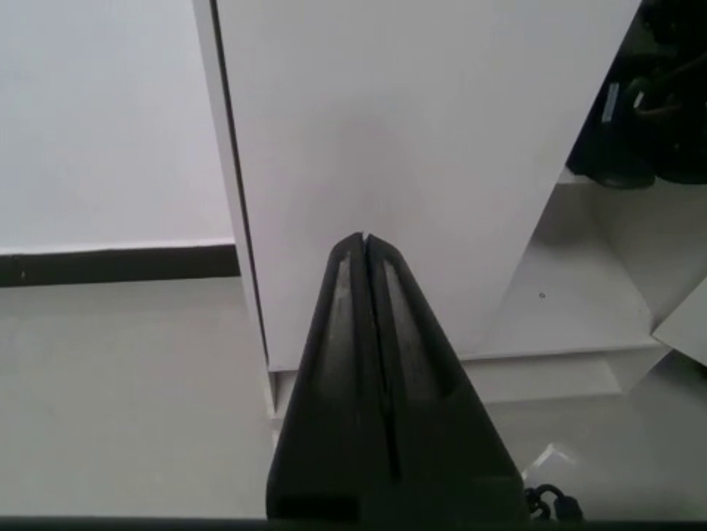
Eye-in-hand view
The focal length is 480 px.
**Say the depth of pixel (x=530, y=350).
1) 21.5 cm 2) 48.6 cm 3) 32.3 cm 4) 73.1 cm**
2)

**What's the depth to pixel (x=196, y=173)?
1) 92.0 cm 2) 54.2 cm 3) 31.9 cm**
2)

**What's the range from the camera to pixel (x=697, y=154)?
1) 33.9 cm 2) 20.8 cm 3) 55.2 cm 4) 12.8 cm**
1)

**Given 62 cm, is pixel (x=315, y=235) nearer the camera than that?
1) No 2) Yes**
2)

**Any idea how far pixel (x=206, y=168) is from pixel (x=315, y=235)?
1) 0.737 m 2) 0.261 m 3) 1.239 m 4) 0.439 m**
2)

